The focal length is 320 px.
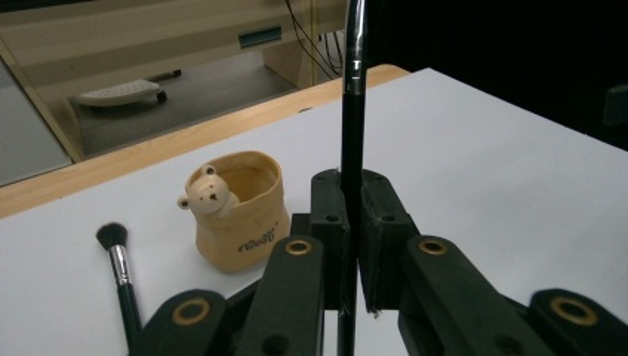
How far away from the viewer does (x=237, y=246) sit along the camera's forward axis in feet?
0.848

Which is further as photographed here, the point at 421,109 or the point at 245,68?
the point at 245,68

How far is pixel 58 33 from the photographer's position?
3.555 feet

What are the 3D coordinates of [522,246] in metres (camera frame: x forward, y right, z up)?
(0.295, 0.191, -0.064)

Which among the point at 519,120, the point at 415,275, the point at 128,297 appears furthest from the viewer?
the point at 519,120

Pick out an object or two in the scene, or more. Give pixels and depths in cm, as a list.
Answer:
- cup [239, 212]: 23.9 cm
- black makeup brush [120, 270]: 27.4 cm
- thin black rod [353, 111]: 9.0 cm

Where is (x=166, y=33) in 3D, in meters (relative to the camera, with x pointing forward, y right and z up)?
(1.263, -0.586, 0.571)

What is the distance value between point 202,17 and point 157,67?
275 millimetres

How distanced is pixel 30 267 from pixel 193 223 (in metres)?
0.145

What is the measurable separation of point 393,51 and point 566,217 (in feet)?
4.251

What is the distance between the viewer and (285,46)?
5.979 ft

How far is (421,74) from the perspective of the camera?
577 mm

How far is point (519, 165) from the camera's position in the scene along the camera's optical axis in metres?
0.382

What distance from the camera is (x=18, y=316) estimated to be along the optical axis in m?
0.258

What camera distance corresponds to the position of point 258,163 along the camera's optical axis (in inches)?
11.38

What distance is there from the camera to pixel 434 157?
0.396m

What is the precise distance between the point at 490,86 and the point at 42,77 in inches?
63.98

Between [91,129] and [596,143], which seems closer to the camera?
[596,143]
